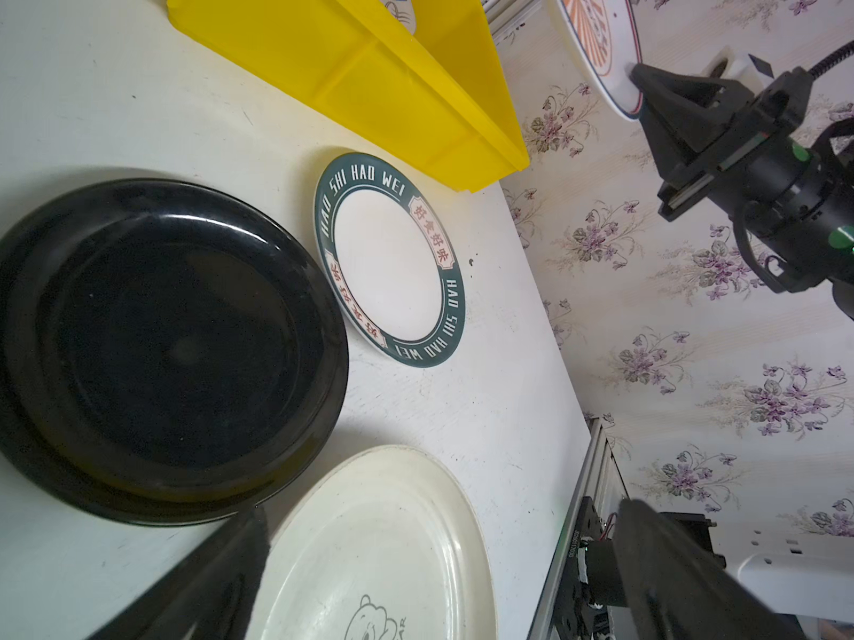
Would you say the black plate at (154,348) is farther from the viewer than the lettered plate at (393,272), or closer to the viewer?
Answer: Closer.
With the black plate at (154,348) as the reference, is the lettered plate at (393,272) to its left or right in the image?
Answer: Right.
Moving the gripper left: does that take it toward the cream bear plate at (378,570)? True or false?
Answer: True.
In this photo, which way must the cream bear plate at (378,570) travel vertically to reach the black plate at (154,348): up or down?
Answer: Up.
